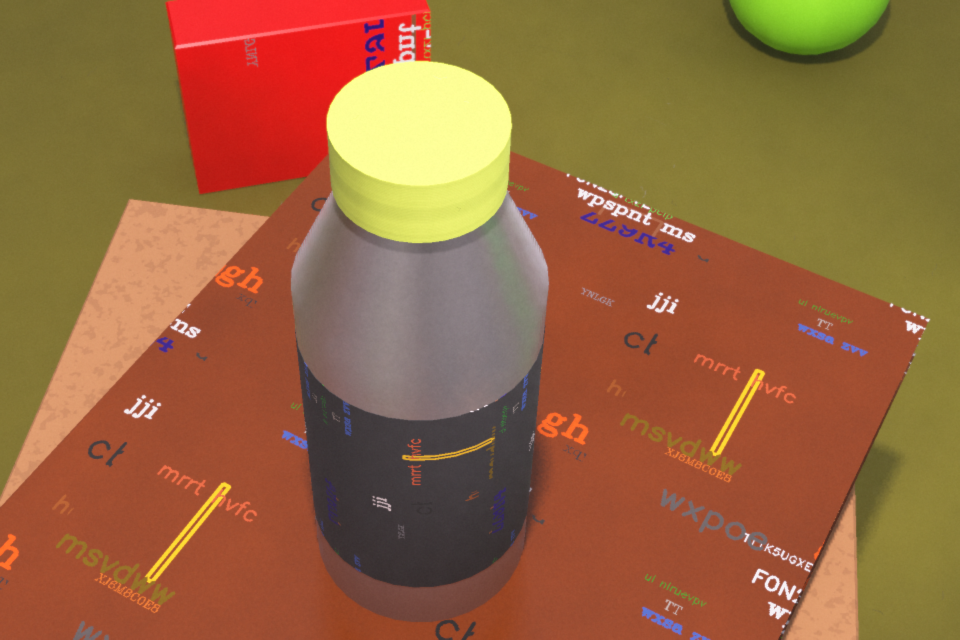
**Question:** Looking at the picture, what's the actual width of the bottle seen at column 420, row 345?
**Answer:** Approx. 0.045 m

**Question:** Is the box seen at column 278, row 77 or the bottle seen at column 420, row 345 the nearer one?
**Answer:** The bottle

